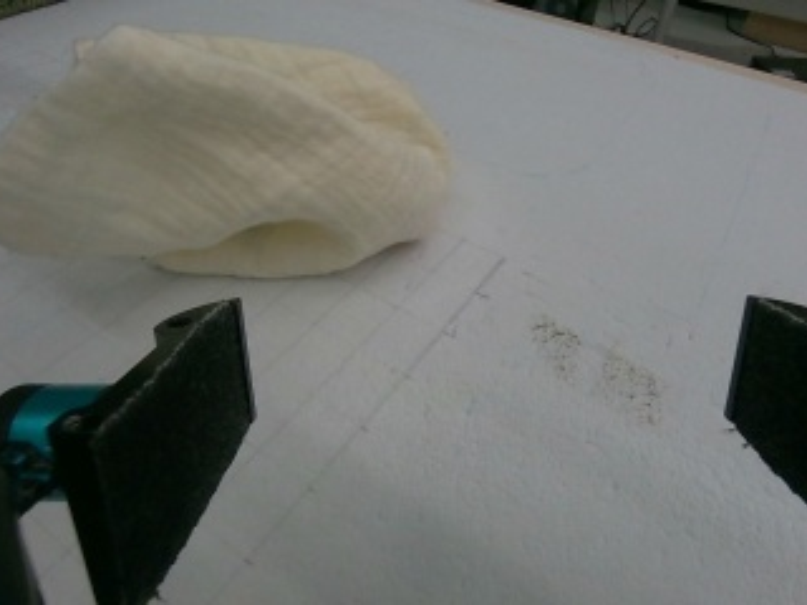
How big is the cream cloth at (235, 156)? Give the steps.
Real span ≈ 14.1 cm
Edges: (5, 135), (447, 176)
Span in the image = √((447 − 5)² + (176 − 135)²) = 444 px
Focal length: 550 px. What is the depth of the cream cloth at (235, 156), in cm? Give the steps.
Depth = focal length × real span / span in the image = 550 × 14.1 / 444 = 17.5 cm
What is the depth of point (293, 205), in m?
0.182
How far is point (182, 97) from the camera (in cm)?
15.5
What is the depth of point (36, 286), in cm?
20.4
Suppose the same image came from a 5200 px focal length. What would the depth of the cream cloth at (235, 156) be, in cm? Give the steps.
Depth = focal length × real span / span in the image = 5200 × 14.1 / 444 = 165.1 cm
